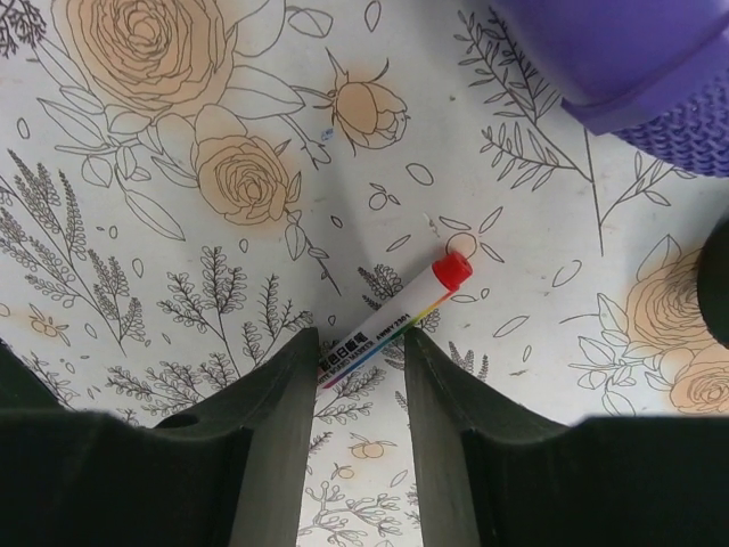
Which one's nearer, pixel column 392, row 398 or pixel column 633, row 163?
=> pixel column 633, row 163
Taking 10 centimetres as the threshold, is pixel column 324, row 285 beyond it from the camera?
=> yep
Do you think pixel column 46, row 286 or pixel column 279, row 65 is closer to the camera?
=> pixel column 279, row 65
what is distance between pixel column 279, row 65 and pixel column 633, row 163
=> 9.4 centimetres
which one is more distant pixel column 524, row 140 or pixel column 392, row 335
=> pixel column 392, row 335
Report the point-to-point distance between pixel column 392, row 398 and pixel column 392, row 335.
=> 3.6 centimetres
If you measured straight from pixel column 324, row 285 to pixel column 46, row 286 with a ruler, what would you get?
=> 9.4 centimetres
